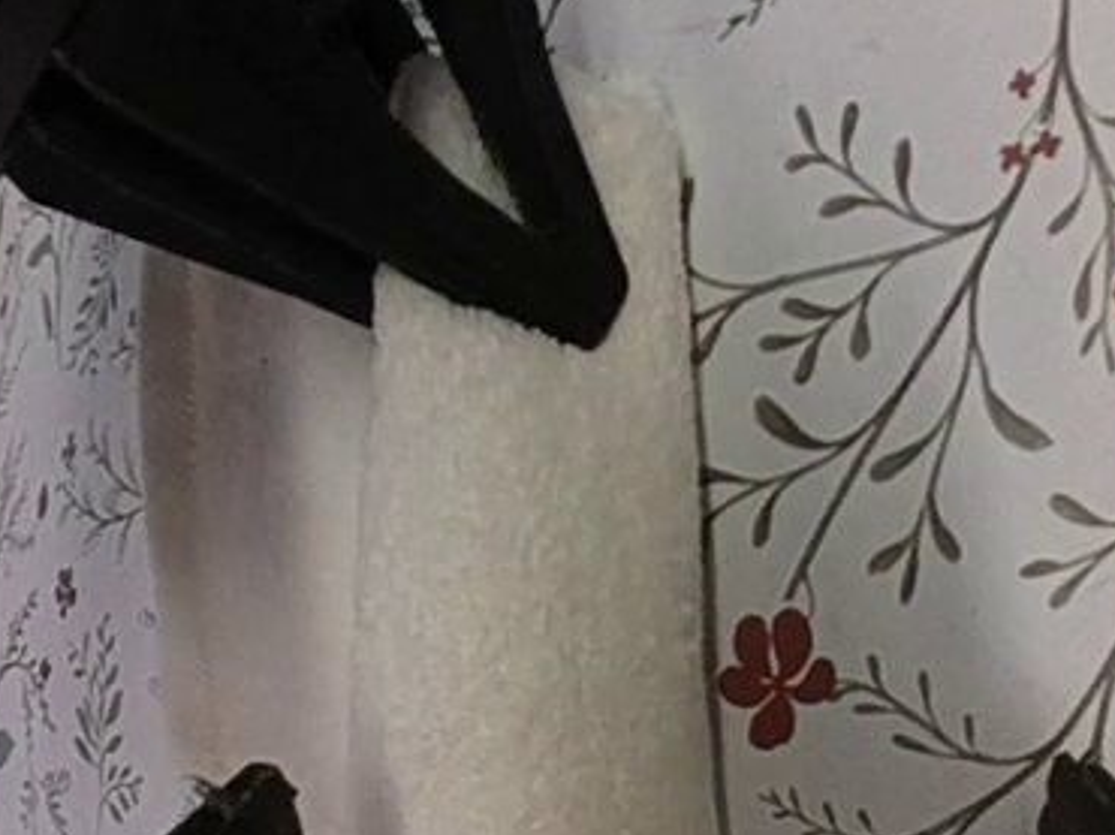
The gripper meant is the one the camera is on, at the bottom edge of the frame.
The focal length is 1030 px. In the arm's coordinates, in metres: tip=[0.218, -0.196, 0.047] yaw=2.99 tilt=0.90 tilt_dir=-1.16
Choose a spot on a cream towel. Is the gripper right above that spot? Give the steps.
Cream towel: at (534, 688)
Spot straight below the gripper: (859, 763)
Gap right in the picture: about -0.026 m
Gap up in the picture: about 0.012 m
Picture right, in the arm's axes = (cos(yaw), sin(yaw)) = (cos(2.99), sin(2.99)) = (-0.989, 0.151)
Picture up, in the arm's axes = (-sin(yaw), cos(yaw)) = (-0.151, -0.989)
Move = gap right * picture right + gap up * picture up = -0.026 * (-0.989, 0.151) + 0.012 * (-0.151, -0.989) = (0.024, -0.016) m
Target = tip + move = (0.218, -0.196) + (0.024, -0.016) = (0.242, -0.212) m
Distance to move = sqrt(0.024^2 + (-0.016)^2) = 0.029 m
Lined up (within 0.02 m)? 0.029 >= 0.02, so no
